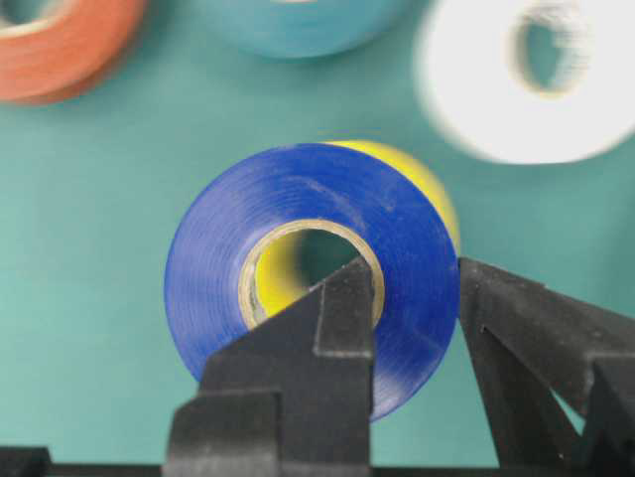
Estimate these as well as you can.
Which is farther out, the red roll at 59,45 or point 410,218?
Options: the red roll at 59,45 | point 410,218
the red roll at 59,45
Let me check the distance from point 383,77 to the red roll at 59,45.
Options: 6 cm | 20 cm | 38 cm | 11 cm
11 cm
What's the z-distance of the white roll at 525,79 from the camera?
Options: 5 cm | 23 cm | 13 cm | 8 cm
23 cm
quick q: the teal roll at 298,21 under 10 cm from the cam?
Options: No | Yes
No
Find the distance between the teal roll at 298,21 and the white roll at 525,79.
Options: 5 cm | 8 cm | 2 cm | 3 cm
8 cm
